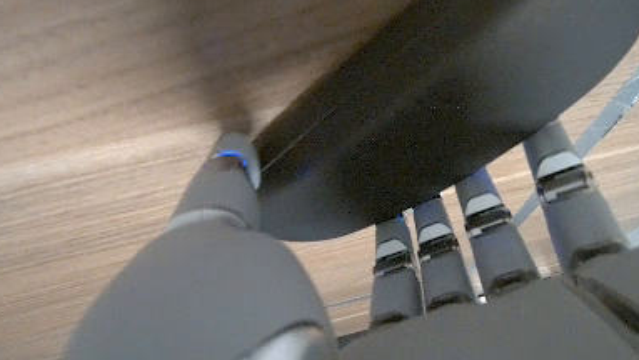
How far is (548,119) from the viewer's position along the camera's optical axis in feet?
0.400

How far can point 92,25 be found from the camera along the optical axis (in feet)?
0.354

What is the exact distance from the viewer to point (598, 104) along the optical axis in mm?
183

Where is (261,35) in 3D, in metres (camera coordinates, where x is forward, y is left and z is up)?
(0.118, 0.017, 0.040)

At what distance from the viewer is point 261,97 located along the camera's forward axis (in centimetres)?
13.9

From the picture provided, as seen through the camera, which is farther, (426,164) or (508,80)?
(426,164)

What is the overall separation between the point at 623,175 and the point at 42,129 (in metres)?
0.364

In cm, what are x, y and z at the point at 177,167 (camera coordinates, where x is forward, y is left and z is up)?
(16.5, 6.0, 0.4)

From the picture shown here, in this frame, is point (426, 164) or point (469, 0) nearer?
point (469, 0)

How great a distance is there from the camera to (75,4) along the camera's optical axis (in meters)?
0.103

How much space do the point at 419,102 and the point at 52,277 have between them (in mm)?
237

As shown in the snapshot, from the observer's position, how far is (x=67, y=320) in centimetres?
30.2

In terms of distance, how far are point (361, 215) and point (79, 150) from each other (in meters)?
0.108

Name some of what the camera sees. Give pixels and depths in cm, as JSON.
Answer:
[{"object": "case", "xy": [466, 60], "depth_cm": 9.9}]

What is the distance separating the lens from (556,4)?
97 millimetres

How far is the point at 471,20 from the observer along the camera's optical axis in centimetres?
10.1

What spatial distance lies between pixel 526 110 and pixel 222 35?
3.85 inches
